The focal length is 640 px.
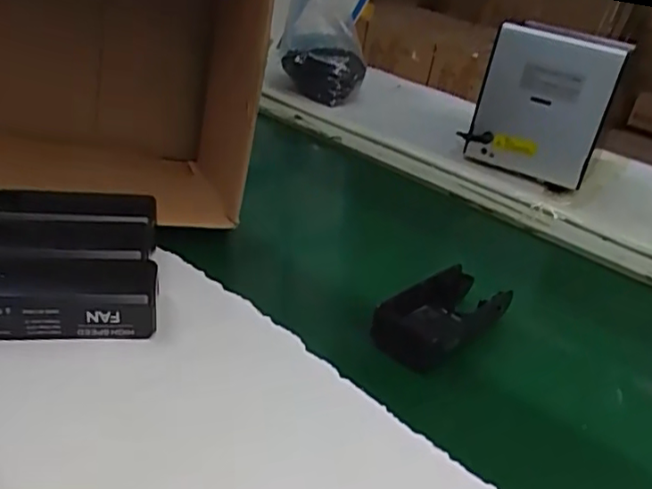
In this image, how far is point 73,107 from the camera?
531 mm

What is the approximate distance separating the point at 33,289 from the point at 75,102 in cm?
23.1

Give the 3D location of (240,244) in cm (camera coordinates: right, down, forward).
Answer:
(-15.1, 0.1, 112.2)

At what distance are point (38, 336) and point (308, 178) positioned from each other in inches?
25.81

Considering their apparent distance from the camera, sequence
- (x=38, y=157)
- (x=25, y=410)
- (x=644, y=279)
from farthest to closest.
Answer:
(x=38, y=157) → (x=644, y=279) → (x=25, y=410)

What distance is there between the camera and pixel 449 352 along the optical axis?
38.9 cm

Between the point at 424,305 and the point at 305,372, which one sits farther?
the point at 424,305

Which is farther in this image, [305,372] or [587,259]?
[587,259]

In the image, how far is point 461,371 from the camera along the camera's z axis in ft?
1.251

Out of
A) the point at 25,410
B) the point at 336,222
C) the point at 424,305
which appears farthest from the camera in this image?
the point at 336,222

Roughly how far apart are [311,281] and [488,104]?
1.923 feet

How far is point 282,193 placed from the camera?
1.005 meters

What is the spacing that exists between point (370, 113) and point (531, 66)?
289 millimetres

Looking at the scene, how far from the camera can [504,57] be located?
59.8cm

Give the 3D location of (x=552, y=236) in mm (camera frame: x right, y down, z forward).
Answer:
(197, -7, 556)

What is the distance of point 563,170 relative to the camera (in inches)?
24.68

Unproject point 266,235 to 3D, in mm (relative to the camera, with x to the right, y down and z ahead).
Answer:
(-102, -16, 1092)

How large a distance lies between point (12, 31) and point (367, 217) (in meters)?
0.681

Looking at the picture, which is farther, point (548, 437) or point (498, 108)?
point (498, 108)

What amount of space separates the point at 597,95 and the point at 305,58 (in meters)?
0.344

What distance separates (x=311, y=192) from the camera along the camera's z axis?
3.268ft

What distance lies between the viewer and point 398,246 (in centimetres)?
109.1

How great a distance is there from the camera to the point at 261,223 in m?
1.070
